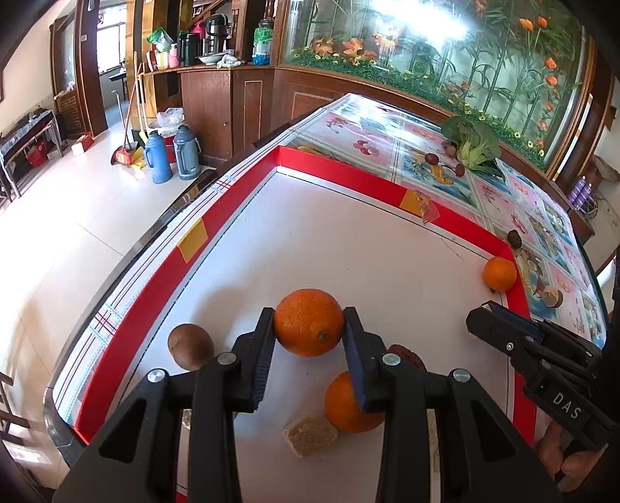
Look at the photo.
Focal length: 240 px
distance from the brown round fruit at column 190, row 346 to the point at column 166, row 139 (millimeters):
1655
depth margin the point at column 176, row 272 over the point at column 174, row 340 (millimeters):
30
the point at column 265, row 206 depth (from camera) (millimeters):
189
